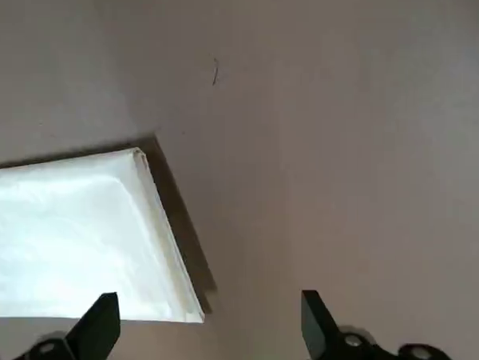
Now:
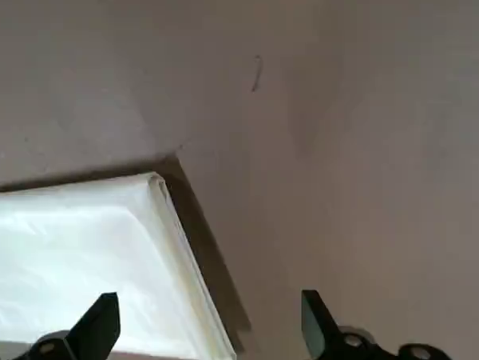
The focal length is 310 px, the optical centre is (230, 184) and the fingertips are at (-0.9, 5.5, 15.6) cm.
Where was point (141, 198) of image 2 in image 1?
[127, 169]
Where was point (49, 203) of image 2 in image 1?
[49, 175]
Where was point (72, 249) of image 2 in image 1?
[65, 218]
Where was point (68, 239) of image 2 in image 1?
[62, 209]
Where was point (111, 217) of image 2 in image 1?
[101, 187]
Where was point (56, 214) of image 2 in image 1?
[54, 184]
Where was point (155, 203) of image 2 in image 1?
[137, 173]
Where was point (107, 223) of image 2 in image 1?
[98, 193]
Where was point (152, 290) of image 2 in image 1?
[133, 253]
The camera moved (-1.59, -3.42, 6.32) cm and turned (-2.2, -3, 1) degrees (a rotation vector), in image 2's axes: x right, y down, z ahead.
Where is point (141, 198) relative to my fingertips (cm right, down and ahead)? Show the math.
In image 1: (127, 169)
Lens distortion: small
With the camera's turn undone = (127, 169) rotated by (2.2, 3, -1) degrees = (144, 159)
Parallax in y = 159 − 198 = -39 px
Pixels from centre = 159 − 184 = -25 px
Depth = (focal length × move down − pixels from centre × move ahead) / parallax = (310 × (-3.42) − (-25) × 6.32) / (-39) = (-1060.2 − (-158)) / (-39) = -902.2 / (-39) = 23.1 cm
Right of the camera = (x − centre x) × depth / focal length = (141 − 230) × 23.1 / 310 = -6.6 cm
Down from the camera = (y − centre y) × depth / focal length = (198 − 184) × 23.1 / 310 = 1.0 cm
From the fingertips = (right, down, depth) − fingertips = (-6.6, 1.0, 23.1) − (-0.9, 5.5, 15.6) = (-5.7, -4.5, 7.5) cm
Is that point where the fingertips would close? no
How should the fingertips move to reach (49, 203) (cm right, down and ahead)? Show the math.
In image 1: (49, 175)
Lens distortion: small
With the camera's turn undone = (49, 175) rotated by (2.2, 3, -1) degrees = (70, 166)
Parallax in y = 166 − 203 = -37 px
Pixels from centre = 166 − 184 = -18 px
Depth = (focal length × move down − pixels from centre × move ahead) / parallax = (310 × (-3.42) − (-18) × 6.32) / (-37) = (-1060.2 − (-113.76)) / (-37) = -946.44 / (-37) = 25.6 cm
Right of the camera = (x − centre x) × depth / focal length = (49 − 230) × 25.6 / 310 = -14.9 cm
Down from the camera = (y − centre y) × depth / focal length = (203 − 184) × 25.6 / 310 = 1.6 cm
From the fingertips = (right, down, depth) − fingertips = (-14.9, 1.6, 25.6) − (-0.9, 5.5, 15.6) = (-14.0, -3.9, 10.0) cm
Is that point where the fingertips would close? no
